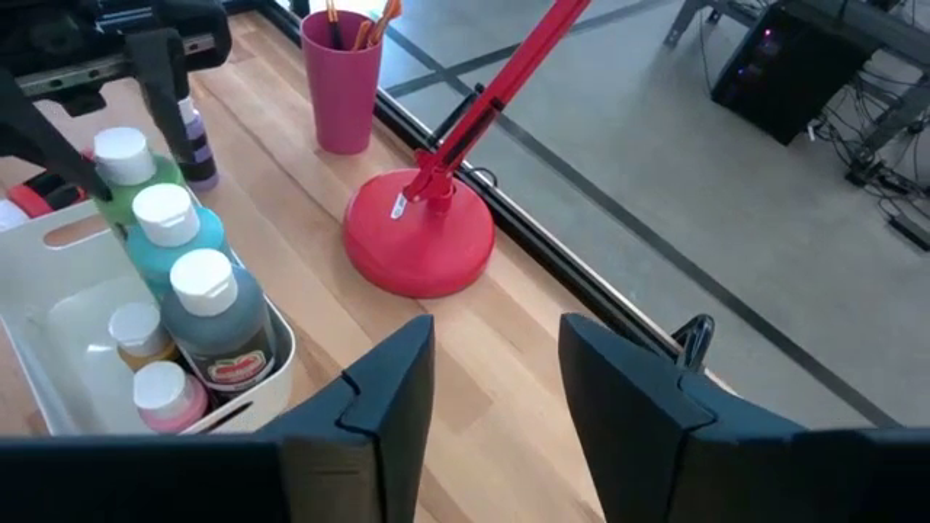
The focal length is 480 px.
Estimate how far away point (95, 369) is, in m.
0.345
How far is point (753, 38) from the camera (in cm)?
215.7
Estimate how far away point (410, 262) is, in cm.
42.4
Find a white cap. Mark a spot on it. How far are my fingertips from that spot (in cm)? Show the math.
Where the fingertips would meet: at (508, 337), depth ≈ 10.9 cm
White cap: at (205, 285), depth ≈ 22.5 cm
Ahead = object depth - fingertip depth = 22.5 - 10.9 = 11.6 cm
Right of the fingertips ≈ -13.3 cm
Down from the fingertips ≈ -0.5 cm
Total distance = √(ahead² + right² + down²) = √(11.6² + (-13.3)² + (-0.5)²) = 17.7 cm
